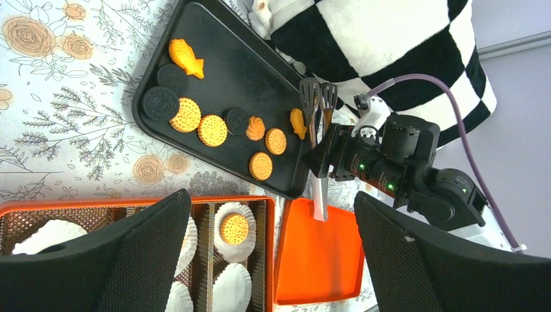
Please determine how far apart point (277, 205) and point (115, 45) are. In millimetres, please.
356
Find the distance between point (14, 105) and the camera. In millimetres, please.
272
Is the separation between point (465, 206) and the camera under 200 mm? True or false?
False
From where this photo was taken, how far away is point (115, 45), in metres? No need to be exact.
0.34
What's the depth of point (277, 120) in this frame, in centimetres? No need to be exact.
54
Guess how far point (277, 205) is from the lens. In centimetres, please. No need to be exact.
53
